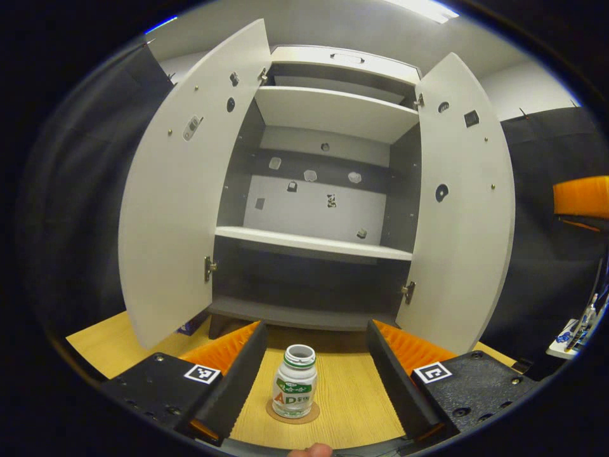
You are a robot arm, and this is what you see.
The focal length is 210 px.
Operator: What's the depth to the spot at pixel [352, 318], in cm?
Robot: 45.8 centimeters from the camera.
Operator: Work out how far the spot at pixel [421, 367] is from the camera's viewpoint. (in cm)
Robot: Depth: 6.1 centimeters.
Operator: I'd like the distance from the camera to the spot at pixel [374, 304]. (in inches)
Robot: Its depth is about 21.6 inches.
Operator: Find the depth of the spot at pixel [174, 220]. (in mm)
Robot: Estimated at 269 millimeters.
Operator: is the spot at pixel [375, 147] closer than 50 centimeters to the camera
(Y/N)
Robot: N
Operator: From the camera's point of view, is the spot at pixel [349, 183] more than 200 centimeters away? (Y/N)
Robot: N
